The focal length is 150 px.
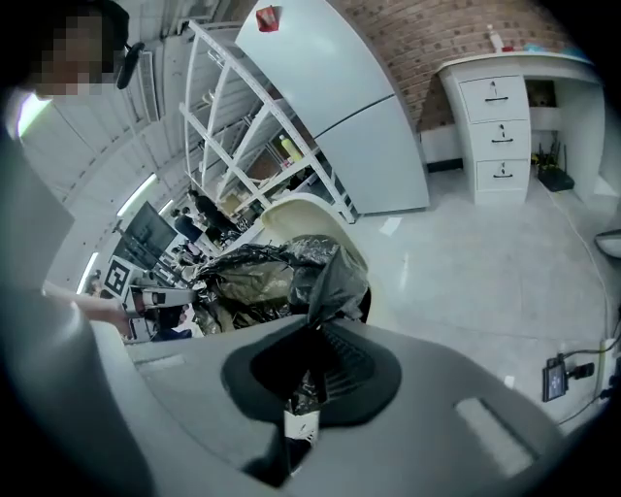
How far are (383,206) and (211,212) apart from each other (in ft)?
10.818

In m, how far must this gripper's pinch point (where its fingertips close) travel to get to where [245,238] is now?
1.641

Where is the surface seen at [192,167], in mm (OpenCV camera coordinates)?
(-2394, -1508, 2234)

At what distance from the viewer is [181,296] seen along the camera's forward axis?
0.208m

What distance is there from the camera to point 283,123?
0.735 meters

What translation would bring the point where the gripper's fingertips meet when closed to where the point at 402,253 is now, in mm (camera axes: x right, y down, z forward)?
(498, 5, 635)

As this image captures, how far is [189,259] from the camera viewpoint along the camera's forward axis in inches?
145.29

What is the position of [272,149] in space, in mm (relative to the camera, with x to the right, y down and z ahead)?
(-537, -1219, 1692)

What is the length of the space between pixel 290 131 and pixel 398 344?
1036 mm

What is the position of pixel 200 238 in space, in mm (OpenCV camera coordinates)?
(-2562, -116, 2854)

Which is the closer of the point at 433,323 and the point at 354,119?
the point at 433,323

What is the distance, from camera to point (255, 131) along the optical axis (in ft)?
2.919

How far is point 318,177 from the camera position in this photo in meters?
1.078

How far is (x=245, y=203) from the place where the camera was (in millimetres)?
2077

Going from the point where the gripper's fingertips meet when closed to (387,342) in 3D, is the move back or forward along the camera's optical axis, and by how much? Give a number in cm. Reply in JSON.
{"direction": "back", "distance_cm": 4.3}

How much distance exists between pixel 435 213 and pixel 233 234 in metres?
2.956

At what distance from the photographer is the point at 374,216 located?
107.6 cm

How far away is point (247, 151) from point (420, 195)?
1572 mm

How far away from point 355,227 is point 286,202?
98.1 centimetres

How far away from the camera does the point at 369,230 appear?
1018 millimetres

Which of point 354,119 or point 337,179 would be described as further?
point 337,179

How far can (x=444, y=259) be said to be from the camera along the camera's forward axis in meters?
0.565

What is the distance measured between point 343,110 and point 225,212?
8.749ft

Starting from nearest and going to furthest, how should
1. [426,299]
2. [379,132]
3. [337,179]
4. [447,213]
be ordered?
1. [426,299]
2. [379,132]
3. [447,213]
4. [337,179]

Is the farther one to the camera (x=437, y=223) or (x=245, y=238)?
(x=245, y=238)

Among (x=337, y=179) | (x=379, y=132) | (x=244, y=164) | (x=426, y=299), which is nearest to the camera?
(x=426, y=299)

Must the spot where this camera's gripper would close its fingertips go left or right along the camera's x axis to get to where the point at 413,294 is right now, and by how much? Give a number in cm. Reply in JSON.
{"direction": "right", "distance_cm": 46.5}
